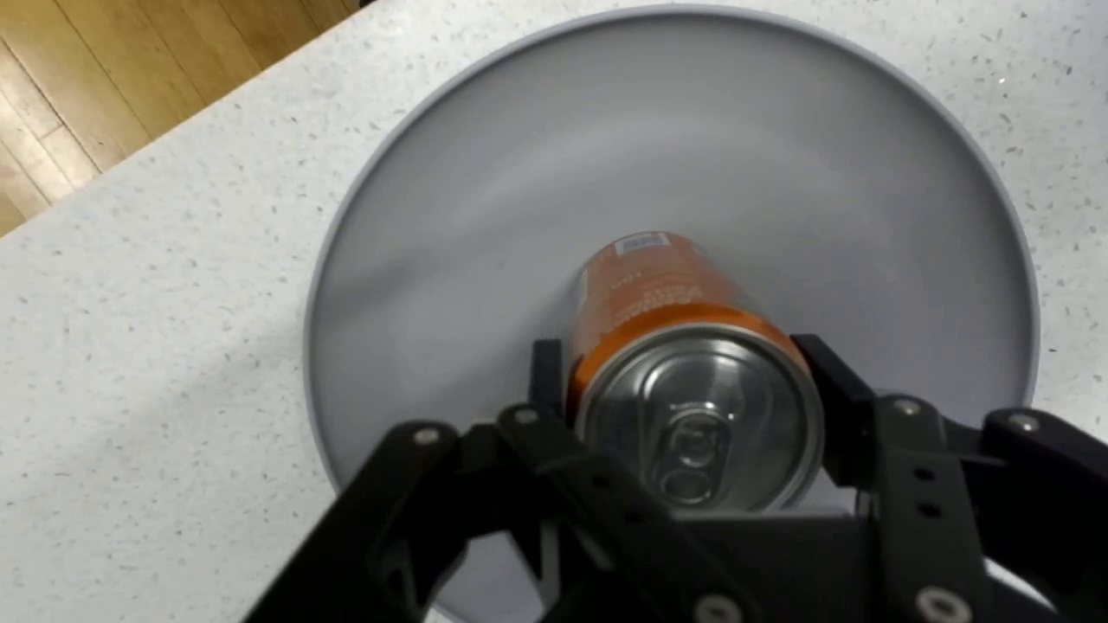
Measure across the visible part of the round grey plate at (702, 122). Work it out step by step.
Physical size ≈ 23.6 cm
Edge pixels: (320, 264), (1004, 195)
Size in the image = √((1004 - 320)² + (264 - 195)²) = 687 px
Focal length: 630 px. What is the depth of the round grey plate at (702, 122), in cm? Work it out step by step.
Distance = focal length · physical size / size in the image = 630 · 23.6 / 687 = 21.6 cm
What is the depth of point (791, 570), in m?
0.087
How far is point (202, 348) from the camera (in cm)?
24.3
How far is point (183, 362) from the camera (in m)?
0.244
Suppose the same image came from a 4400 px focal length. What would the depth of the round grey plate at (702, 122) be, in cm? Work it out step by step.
Distance = focal length · physical size / size in the image = 4400 · 23.6 / 687 = 151.1 cm
